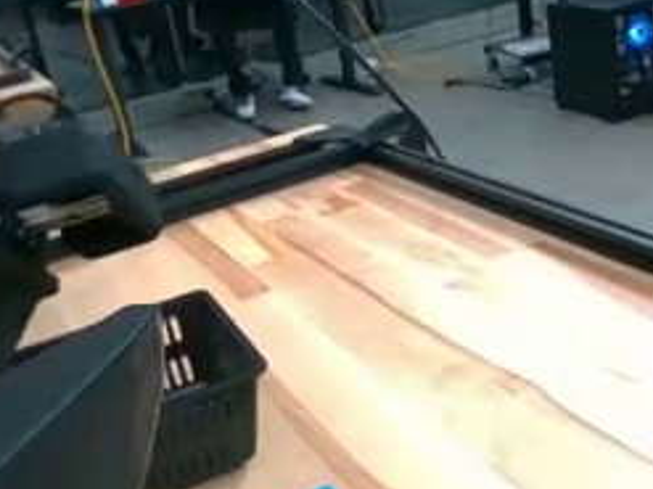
From where the picture was taken, point (276, 252) is about 26.9 in away.
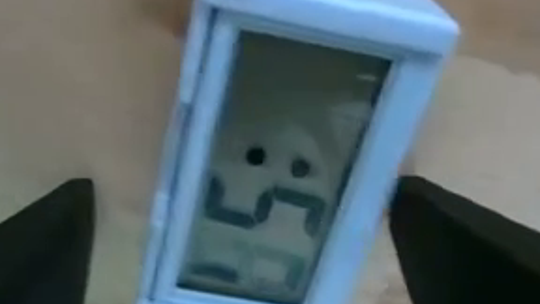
From where the picture was taken, point (289, 72) is about 3.3 in away.
